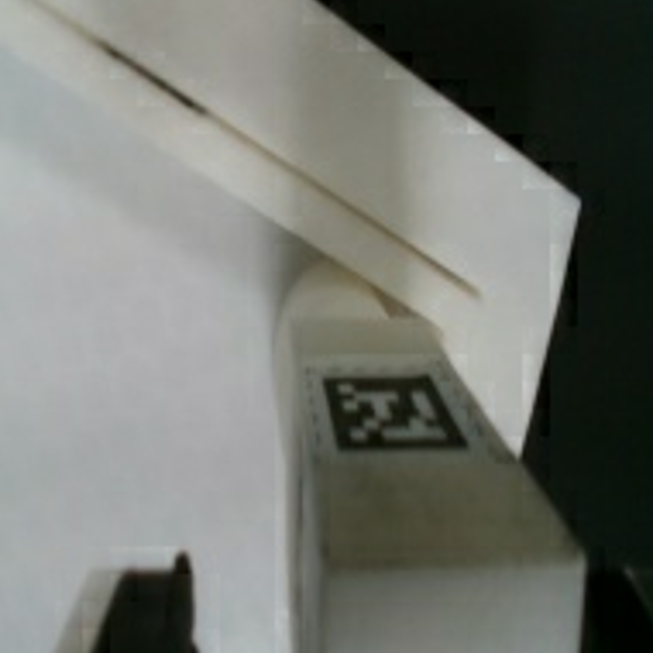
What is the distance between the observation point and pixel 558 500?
17.6 centimetres

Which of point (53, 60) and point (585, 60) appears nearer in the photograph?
point (53, 60)

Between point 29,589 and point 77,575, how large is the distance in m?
0.012

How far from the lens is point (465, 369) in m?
0.133

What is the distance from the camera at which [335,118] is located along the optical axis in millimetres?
118

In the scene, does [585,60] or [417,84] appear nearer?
[417,84]

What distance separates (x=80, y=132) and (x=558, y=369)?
5.55 inches

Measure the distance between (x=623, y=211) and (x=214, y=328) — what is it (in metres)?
0.124

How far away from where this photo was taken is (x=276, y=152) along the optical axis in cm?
11.7

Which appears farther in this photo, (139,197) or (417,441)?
(139,197)

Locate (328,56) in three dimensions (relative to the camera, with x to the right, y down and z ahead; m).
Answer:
(0.000, -0.032, 0.116)

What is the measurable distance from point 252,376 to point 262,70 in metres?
0.052

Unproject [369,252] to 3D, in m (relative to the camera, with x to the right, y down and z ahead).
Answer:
(0.010, -0.010, 0.125)

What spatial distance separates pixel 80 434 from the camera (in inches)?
5.67

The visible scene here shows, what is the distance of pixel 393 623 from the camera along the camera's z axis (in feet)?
0.211

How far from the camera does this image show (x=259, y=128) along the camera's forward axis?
0.380 feet

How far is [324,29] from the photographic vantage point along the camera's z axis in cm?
11.5

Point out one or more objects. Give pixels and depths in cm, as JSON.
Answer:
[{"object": "leg", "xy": [445, 544], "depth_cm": 6.7}]
